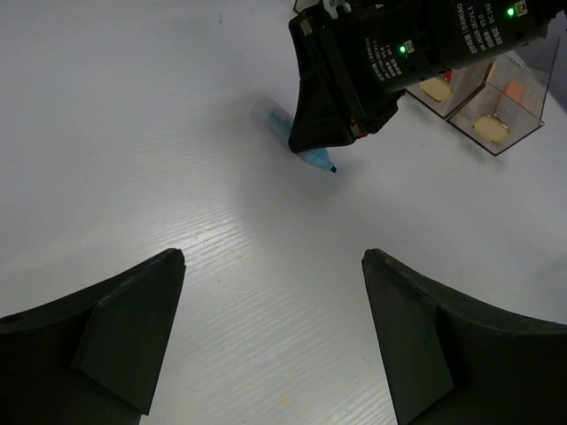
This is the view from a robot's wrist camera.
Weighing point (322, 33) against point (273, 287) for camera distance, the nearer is point (322, 33).
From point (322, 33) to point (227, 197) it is 14.7 centimetres.
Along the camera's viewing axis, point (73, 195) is 26.3 centimetres out.
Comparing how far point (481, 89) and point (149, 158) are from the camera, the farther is point (481, 89).
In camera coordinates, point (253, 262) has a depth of 28.4 centimetres.
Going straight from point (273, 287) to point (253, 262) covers 2.6 centimetres.
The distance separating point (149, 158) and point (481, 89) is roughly 35.8 centimetres.
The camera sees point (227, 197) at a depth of 30.1 centimetres.
